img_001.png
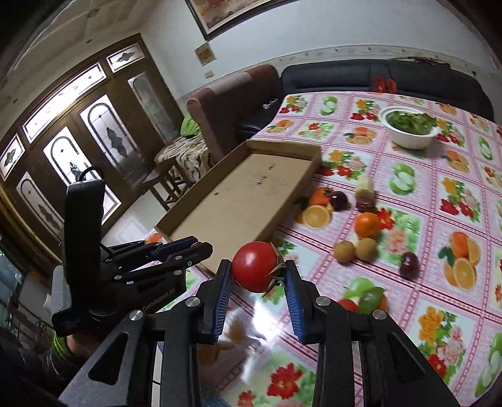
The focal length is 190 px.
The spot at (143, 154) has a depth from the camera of 265cm.
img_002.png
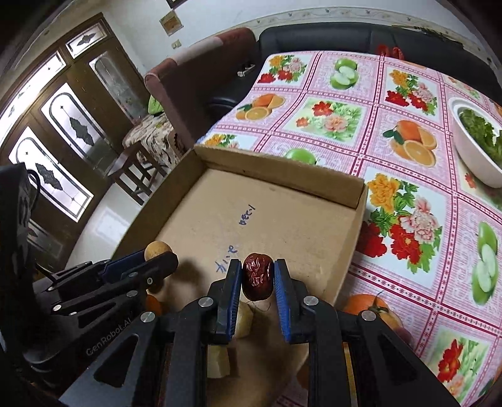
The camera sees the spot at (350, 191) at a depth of 14cm.
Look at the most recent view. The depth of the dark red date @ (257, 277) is 11cm.
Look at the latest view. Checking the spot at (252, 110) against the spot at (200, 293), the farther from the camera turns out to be the spot at (252, 110).
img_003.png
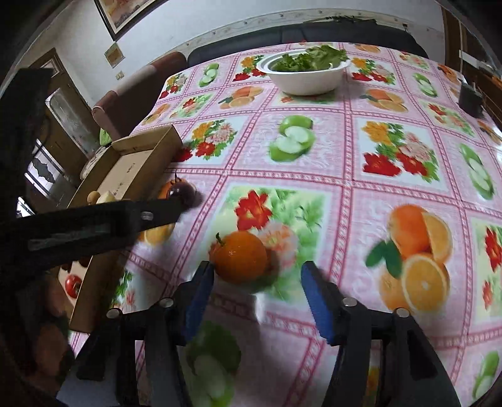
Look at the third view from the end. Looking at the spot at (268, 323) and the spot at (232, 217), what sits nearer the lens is the spot at (268, 323).
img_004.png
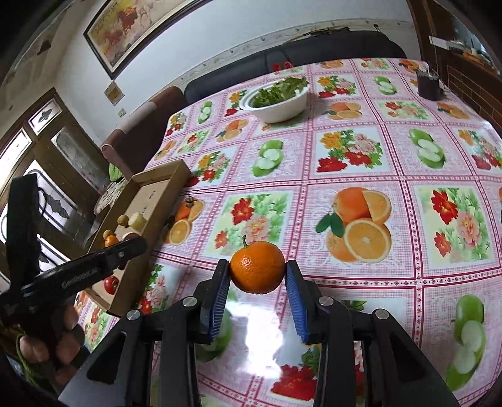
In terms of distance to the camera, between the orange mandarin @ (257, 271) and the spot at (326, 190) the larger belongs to the spot at (326, 190).
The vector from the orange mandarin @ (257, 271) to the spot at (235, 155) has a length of 27cm.
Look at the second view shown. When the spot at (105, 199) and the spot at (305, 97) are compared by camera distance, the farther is the spot at (105, 199).
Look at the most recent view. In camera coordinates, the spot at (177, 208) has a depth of 32cm.
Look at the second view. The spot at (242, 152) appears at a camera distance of 19cm.
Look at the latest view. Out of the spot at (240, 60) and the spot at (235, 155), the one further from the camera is the spot at (240, 60).
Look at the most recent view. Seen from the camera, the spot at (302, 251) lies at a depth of 18cm.
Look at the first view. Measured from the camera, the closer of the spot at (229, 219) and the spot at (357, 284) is the spot at (357, 284).
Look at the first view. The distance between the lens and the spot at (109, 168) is 224cm.
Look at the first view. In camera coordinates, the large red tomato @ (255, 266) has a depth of 11cm.
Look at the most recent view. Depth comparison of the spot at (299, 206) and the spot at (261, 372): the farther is the spot at (299, 206).
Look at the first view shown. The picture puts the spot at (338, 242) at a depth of 22cm.
